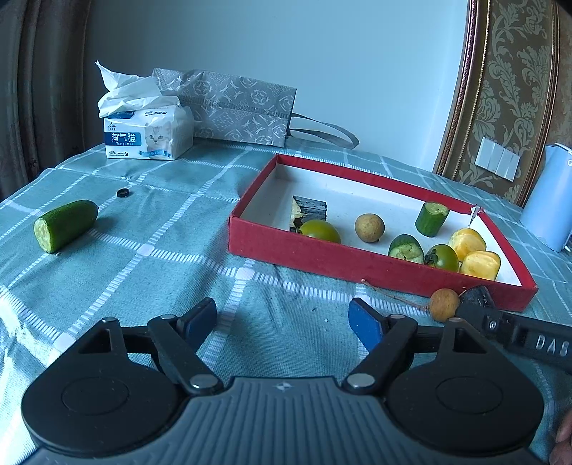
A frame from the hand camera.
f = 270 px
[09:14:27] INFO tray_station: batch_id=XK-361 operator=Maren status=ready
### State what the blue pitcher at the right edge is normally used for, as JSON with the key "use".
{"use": "holding and pouring liquids"}

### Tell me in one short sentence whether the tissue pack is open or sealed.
The tissue pack is open, with tissue sticking out of the top.

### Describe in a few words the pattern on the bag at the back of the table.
Swirling floral pattern

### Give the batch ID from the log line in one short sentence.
The batch ID is XK-361.

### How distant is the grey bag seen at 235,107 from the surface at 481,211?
44.8 cm

